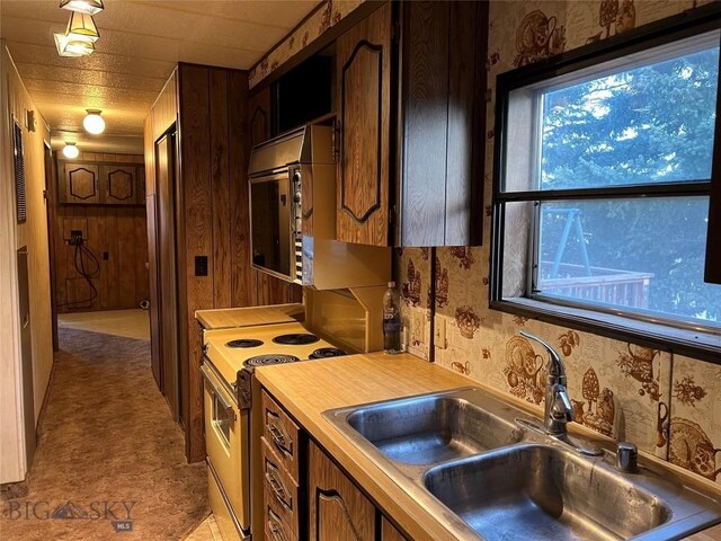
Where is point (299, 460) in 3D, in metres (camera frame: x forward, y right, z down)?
(1.66, -0.19, 0.58)

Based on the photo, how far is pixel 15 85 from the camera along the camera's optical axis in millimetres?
3148

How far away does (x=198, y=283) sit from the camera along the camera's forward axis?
10.4ft

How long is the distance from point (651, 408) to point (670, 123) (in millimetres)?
675

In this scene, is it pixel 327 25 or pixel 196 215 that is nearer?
pixel 327 25

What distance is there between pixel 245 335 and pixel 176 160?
51.3 inches

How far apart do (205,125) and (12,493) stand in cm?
219

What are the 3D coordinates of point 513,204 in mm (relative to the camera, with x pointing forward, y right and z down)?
(1698, 476, -205)

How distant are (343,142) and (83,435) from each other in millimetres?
2858

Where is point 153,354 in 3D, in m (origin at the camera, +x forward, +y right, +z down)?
(4.74, -1.80, 0.73)

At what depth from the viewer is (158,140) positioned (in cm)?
395

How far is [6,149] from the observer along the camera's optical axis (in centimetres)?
279

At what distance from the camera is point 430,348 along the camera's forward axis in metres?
2.05

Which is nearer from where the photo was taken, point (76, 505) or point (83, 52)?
point (83, 52)

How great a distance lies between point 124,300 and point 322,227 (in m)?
7.09

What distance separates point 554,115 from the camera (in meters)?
1.63

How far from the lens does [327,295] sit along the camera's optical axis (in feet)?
8.66

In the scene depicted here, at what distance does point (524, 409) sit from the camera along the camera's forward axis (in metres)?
1.58

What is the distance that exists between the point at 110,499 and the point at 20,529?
40cm

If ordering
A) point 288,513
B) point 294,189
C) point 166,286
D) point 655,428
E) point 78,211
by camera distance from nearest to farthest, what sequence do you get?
1. point 655,428
2. point 288,513
3. point 294,189
4. point 166,286
5. point 78,211

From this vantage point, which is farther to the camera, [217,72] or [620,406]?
[217,72]

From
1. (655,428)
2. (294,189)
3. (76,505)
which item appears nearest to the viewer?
(655,428)

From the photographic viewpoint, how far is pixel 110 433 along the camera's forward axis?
3.64 metres
